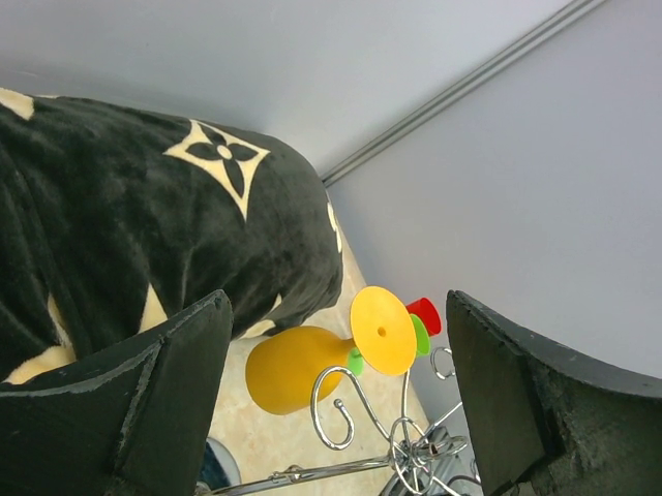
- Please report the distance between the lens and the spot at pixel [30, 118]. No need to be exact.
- About 341mm.
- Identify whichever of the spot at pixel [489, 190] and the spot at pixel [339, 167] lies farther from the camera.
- The spot at pixel [339, 167].
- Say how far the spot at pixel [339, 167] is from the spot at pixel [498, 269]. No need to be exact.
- About 487mm.
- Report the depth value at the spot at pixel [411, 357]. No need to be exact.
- About 336mm.
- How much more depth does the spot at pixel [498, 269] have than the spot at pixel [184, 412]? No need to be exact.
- About 825mm.
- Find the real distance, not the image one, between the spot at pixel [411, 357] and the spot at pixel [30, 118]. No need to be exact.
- About 381mm.
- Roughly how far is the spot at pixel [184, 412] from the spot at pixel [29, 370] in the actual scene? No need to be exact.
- About 269mm.
